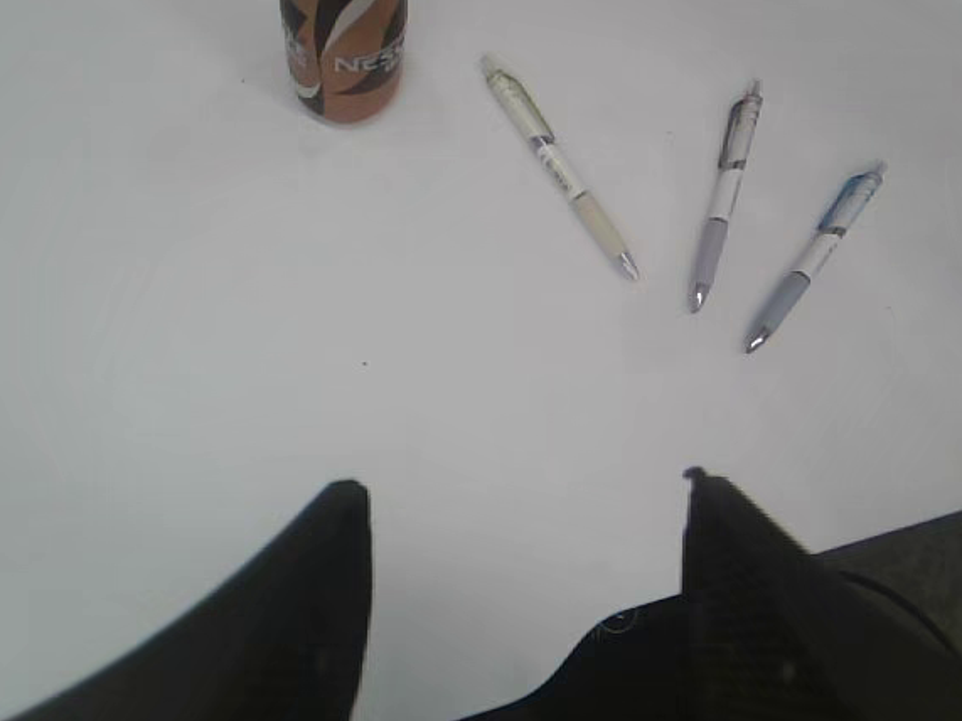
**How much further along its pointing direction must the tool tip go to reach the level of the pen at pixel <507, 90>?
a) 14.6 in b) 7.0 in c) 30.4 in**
a

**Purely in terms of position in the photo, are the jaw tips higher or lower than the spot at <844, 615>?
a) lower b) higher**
b

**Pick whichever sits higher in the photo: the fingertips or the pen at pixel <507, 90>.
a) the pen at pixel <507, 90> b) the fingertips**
a

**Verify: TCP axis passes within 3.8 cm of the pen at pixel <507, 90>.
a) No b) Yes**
b

